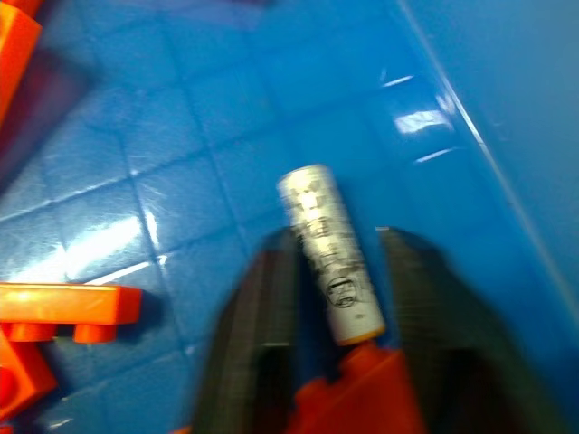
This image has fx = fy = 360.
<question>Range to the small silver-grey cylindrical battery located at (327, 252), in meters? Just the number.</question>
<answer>0.10</answer>
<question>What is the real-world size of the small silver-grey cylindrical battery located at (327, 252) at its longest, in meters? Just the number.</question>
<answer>0.05</answer>
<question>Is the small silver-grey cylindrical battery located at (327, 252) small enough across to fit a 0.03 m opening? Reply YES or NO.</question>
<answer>YES.</answer>
